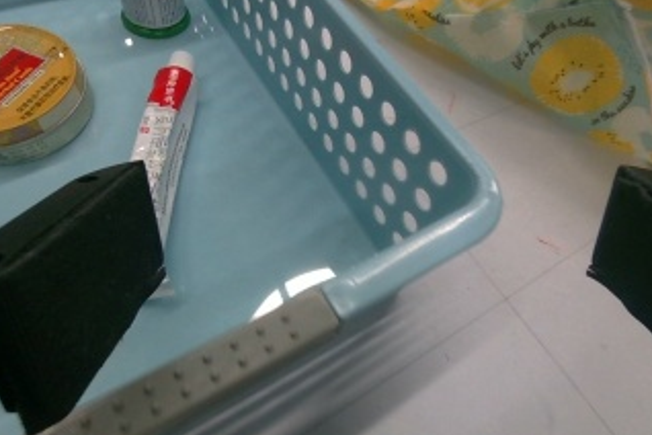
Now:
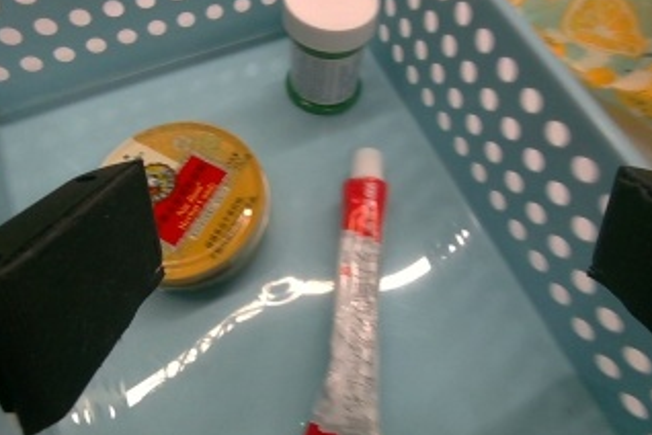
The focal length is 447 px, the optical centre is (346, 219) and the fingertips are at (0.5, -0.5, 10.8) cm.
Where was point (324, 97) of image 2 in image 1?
[150, 19]
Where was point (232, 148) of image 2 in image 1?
[52, 44]
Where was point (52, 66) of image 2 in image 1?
out of view
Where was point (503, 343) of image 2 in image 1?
[293, 196]
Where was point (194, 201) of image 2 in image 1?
[11, 80]
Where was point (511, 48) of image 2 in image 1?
out of view
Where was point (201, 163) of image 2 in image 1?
[21, 53]
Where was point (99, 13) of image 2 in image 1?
out of view
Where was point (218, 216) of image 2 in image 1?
[31, 90]
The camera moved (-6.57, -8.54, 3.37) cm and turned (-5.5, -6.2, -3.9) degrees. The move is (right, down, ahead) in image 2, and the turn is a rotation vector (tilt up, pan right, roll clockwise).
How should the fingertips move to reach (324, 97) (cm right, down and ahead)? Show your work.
Same point in image 1: (150, 19)
Lens distortion: small
With the camera's turn undone = (150, 19) rotated by (5.5, 6.2, 3.9) degrees = (213, -37)
Parallax in y = -37 − 97 = -134 px
Pixels from centre = -37 − 219 = -256 px
Depth = (focal length × move down − pixels from centre × move ahead) / parallax = (447 × (-8.54) − (-256) × 3.37) / (-134) = (-3817.38 − (-862.72)) / (-134) = -2954.66 / (-134) = 22.0 cm
Right of the camera = (x − centre x) × depth / focal length = (324 − 346) × 22.0 / 447 = -1.1 cm
Down from the camera = (y − centre y) × depth / focal length = (97 − 219) × 22.0 / 447 = -6.0 cm
From the fingertips = (right, down, depth) − fingertips = (-1.1, -6.0, 22.0) − (0.5, -0.5, 10.8) = (-1.6, -5.5, 11.2) cm
Is that point where the fingertips would close? no
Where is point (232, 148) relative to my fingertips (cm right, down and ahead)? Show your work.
Same point in image 1: (52, 44)
Lens distortion: small
With the camera's turn undone = (52, 44) rotated by (5.5, 6.2, 3.9) degrees = (119, -13)
Parallax in y = -13 − 148 = -161 px
Pixels from centre = -13 − 219 = -232 px
Depth = (focal length × move down − pixels from centre × move ahead) / parallax = (447 × (-8.54) − (-232) × 3.37) / (-161) = (-3817.38 − (-781.84)) / (-161) = -3035.54 / (-161) = 18.9 cm
Right of the camera = (x − centre x) × depth / focal length = (232 − 346) × 18.9 / 447 = -4.8 cm
Down from the camera = (y − centre y) × depth / focal length = (148 − 219) × 18.9 / 447 = -3.0 cm
From the fingertips = (right, down, depth) − fingertips = (-4.8, -3.0, 18.9) − (0.5, -0.5, 10.8) = (-5.3, -2.5, 8.1) cm
Is that point where the fingertips would close? no
